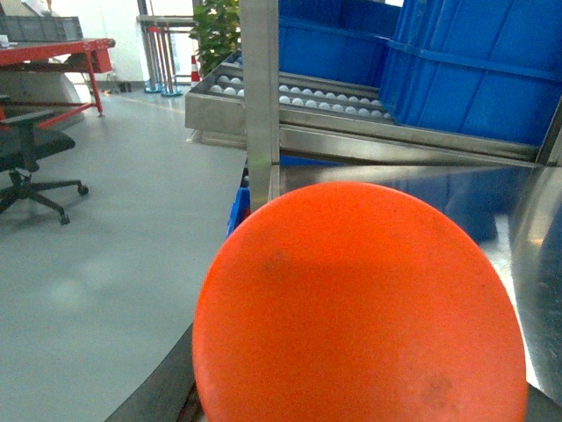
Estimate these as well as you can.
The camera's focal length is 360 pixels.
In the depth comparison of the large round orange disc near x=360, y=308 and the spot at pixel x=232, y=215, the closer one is the large round orange disc near x=360, y=308.
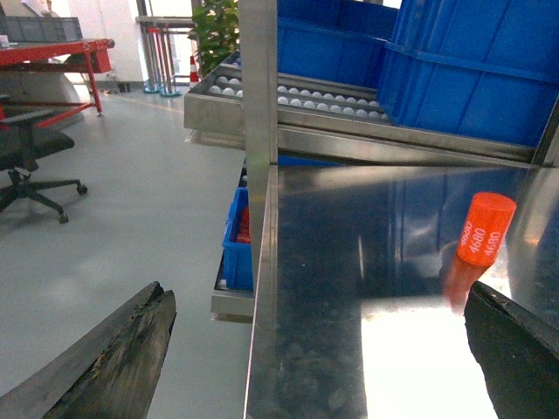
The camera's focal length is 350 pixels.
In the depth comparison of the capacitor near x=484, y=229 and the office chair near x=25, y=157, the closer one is the capacitor.
